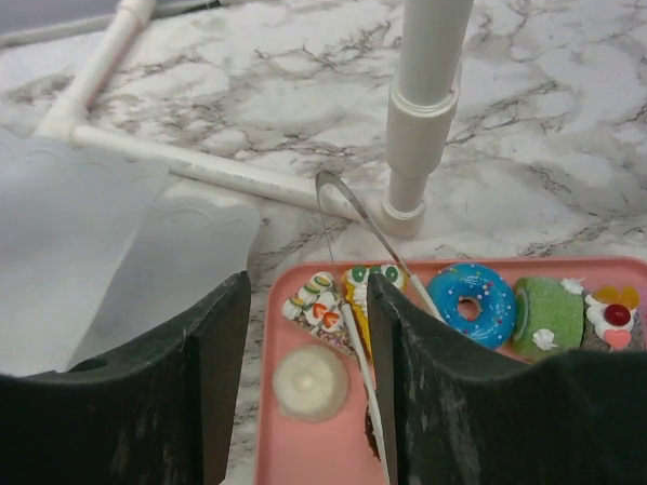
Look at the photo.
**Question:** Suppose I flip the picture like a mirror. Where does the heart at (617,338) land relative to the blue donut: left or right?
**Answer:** Left.

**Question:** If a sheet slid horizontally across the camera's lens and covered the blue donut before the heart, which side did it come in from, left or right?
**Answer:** Left.

